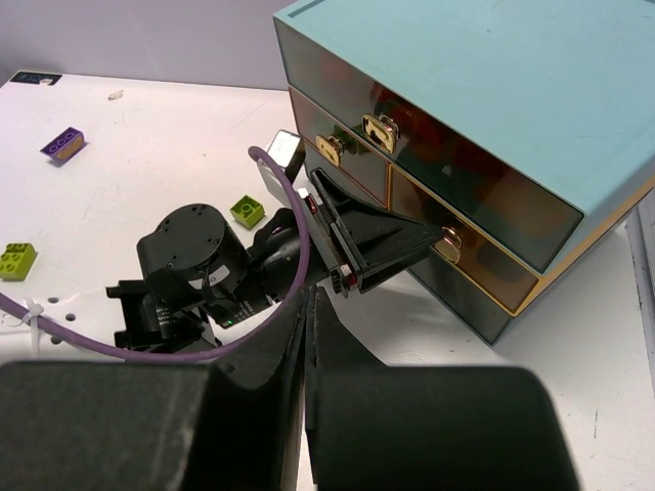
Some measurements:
Looking at this photo, what's the depth of the point at (541, 160)?
251 millimetres.

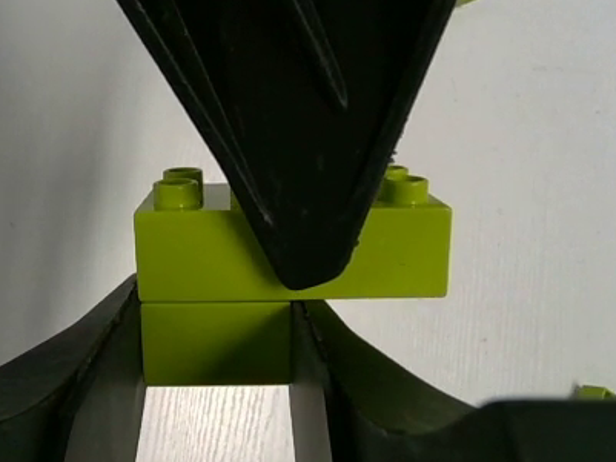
Looking at this photo, what's the depth of the point at (86, 200)?
333 millimetres.

